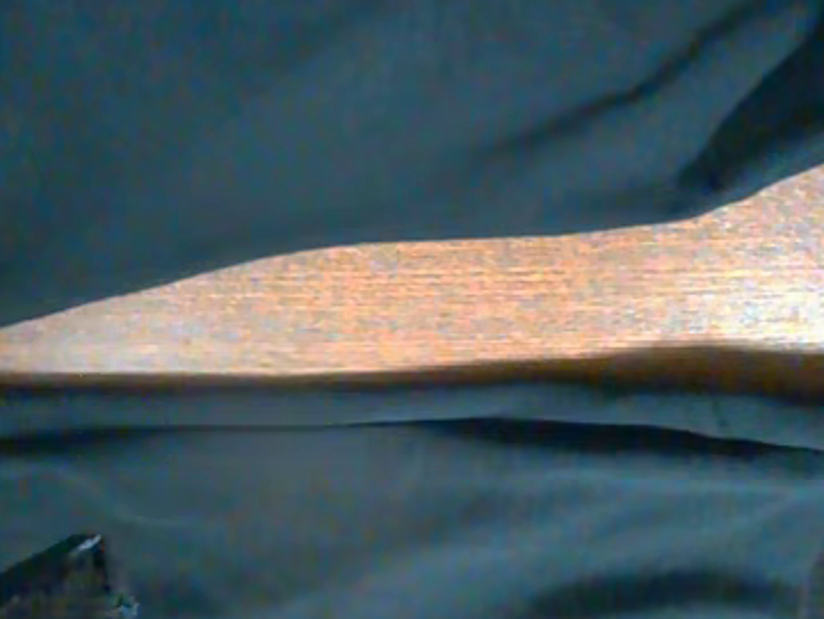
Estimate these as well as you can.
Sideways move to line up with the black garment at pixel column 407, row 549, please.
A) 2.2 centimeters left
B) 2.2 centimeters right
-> A) 2.2 centimeters left
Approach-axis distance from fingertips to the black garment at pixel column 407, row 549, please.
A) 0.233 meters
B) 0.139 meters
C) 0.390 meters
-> B) 0.139 meters
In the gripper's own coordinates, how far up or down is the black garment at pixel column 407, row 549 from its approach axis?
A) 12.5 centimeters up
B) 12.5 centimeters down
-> B) 12.5 centimeters down
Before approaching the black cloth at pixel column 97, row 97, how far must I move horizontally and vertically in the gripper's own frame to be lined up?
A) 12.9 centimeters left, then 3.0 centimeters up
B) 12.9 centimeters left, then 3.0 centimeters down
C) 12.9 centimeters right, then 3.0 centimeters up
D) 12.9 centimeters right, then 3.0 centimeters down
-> A) 12.9 centimeters left, then 3.0 centimeters up
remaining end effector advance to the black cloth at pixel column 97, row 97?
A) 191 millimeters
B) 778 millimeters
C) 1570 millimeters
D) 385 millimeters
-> A) 191 millimeters
